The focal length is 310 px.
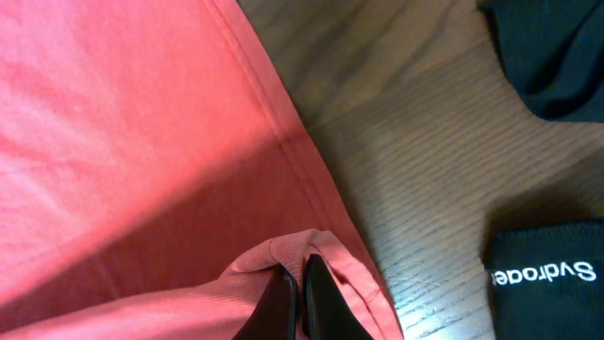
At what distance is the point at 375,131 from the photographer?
7.14 inches

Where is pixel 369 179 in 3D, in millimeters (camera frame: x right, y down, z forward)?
(42, 7, 185)

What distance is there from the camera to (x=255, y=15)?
18.5cm

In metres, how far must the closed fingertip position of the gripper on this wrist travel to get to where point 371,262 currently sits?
0.106

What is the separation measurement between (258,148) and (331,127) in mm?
48

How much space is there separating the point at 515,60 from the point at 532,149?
50 millimetres

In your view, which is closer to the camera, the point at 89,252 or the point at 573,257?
the point at 573,257

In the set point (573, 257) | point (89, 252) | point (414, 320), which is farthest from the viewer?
point (89, 252)

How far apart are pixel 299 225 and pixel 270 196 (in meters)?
0.025

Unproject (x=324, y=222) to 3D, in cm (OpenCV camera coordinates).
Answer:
(1.5, 3.3, 18.8)

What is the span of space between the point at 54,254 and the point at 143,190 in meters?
0.089

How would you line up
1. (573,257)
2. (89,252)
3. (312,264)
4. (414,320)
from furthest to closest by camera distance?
(89,252), (414,320), (573,257), (312,264)

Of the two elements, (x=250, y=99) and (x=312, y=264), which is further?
(x=250, y=99)

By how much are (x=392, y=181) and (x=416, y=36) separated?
8.4cm

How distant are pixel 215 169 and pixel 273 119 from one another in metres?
0.050

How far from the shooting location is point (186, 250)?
0.675 feet

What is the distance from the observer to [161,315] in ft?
0.662

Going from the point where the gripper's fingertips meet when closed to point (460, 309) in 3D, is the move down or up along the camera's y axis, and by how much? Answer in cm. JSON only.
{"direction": "down", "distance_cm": 5.0}

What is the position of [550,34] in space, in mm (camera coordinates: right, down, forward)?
(130, -69, 156)

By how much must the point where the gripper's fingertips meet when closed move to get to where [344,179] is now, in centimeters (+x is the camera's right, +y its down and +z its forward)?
(2.8, -2.8, 9.2)

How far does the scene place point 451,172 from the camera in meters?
0.177

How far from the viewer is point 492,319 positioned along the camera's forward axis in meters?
0.182

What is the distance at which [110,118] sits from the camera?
202mm

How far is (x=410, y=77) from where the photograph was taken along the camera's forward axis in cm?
17.5

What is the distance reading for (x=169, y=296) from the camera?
0.204 meters

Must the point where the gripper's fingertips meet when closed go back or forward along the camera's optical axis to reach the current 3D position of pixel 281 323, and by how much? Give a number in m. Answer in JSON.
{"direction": "back", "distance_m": 0.036}

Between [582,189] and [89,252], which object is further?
[89,252]
